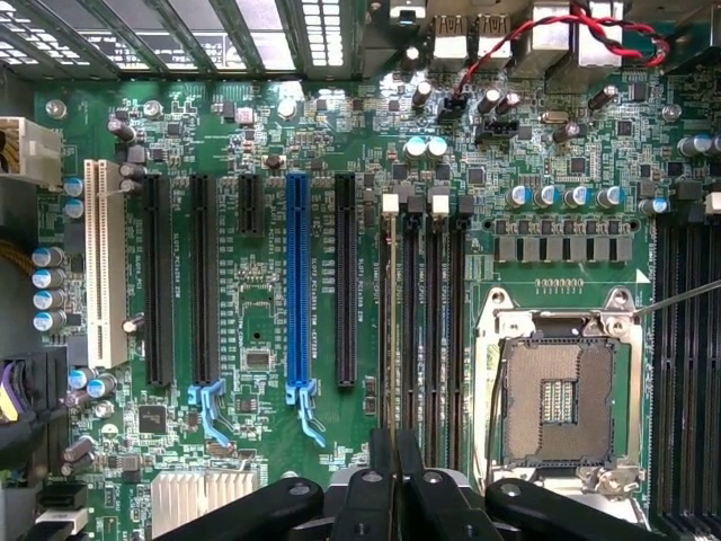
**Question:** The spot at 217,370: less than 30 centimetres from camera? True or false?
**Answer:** True.

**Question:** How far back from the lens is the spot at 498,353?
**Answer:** Estimated at 19.8 centimetres.

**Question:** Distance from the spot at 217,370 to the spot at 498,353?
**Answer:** Roughly 12.5 centimetres.

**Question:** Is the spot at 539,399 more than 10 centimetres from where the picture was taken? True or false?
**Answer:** True.

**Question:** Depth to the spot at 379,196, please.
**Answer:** 19.7 centimetres, roughly.

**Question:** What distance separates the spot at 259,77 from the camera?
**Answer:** The spot at 259,77 sits about 19.1 centimetres away.

